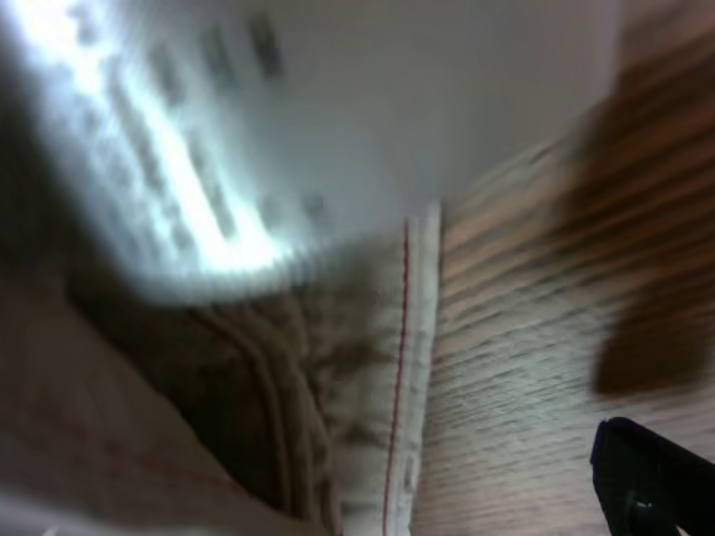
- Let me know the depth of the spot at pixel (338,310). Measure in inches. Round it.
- 5 inches
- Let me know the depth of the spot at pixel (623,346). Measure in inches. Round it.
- 4 inches
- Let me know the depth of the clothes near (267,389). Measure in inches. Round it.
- 5 inches
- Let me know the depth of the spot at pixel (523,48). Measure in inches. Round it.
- 3 inches
